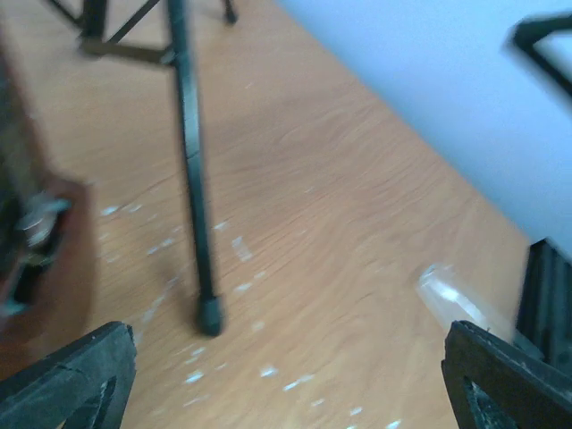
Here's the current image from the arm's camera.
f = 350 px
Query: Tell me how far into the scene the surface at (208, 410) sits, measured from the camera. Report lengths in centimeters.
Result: 19.4 cm
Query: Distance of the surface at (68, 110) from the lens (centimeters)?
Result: 26.9 cm
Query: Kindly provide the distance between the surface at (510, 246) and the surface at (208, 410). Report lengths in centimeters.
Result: 47.7 cm
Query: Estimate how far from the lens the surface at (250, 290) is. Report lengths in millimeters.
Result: 252 mm
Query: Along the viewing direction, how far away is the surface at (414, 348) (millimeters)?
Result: 293 mm
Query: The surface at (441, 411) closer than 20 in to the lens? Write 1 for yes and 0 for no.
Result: 1
